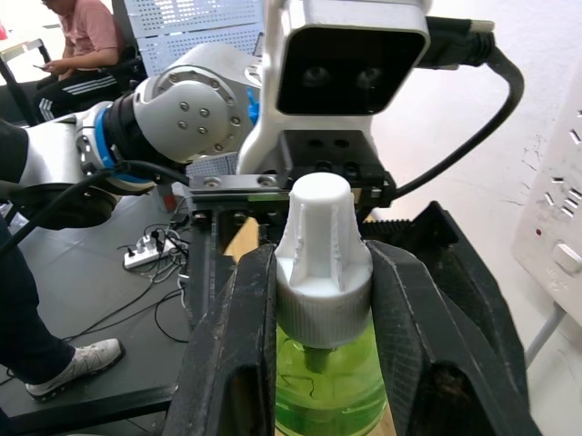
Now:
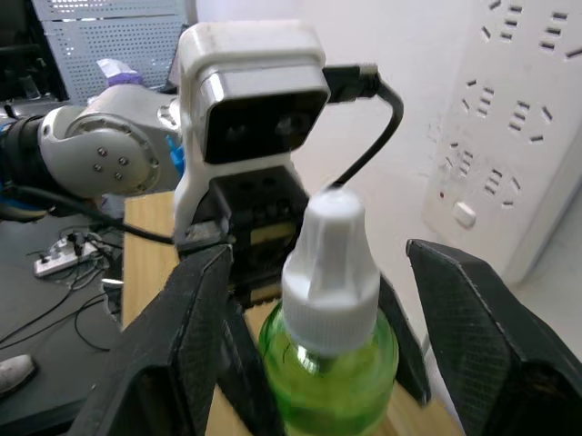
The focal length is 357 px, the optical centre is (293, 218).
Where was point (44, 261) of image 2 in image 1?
[131, 254]
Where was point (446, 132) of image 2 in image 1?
[549, 163]
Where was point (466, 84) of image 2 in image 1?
[577, 111]
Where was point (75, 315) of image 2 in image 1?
[155, 306]
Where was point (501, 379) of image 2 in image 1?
on the gripper
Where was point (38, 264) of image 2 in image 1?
[126, 257]
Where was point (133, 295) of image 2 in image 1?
hidden
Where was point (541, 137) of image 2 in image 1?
out of view
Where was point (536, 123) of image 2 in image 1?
out of view
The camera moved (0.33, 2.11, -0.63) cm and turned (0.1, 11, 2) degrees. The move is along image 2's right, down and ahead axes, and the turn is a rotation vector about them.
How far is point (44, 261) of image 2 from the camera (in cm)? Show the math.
Match in image 1: (131, 254)
Lens distortion: small
Without the rotation = (131, 254) rotated by (-0.1, -11, -2) degrees = (41, 266)
Parallax in y = 266 - 261 = 5 px, too small to triangulate
Estimated depth ~ 133.6 cm
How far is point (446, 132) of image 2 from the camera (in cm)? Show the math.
Match in image 1: (549, 163)
Lens distortion: small
Without the rotation = (549, 163) rotated by (-0.1, -11, -2) degrees = (455, 163)
Parallax in y = 163 - 132 = 31 px
Pixels from centre = 163 - 218 = -55 px
Depth = (focal length * move down - pixels from centre * move ahead) / parallax = (357 * 2.11 - (-55) * (-0.63)) / 31 = (753.27 - 34.65) / 31 = 718.62 / 31 = 23.2 cm
